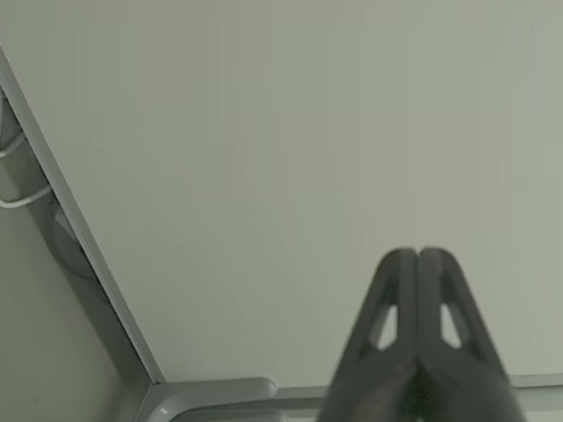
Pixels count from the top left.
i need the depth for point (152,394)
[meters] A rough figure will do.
Depth: 0.97 metres.
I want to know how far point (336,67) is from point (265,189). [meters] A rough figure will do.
Just about 0.18 metres.
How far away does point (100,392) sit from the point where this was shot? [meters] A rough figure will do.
0.96 metres or so.
